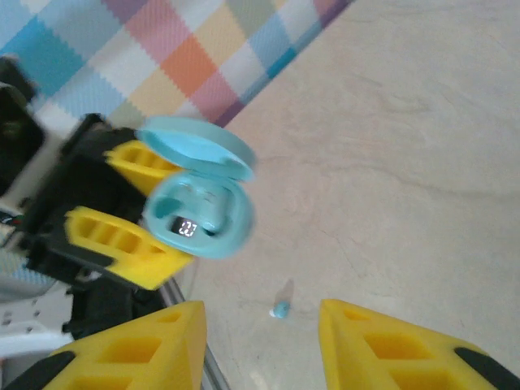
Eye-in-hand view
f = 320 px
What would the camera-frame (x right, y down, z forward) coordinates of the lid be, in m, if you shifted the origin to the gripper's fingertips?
(-0.027, -0.057, 0.047)
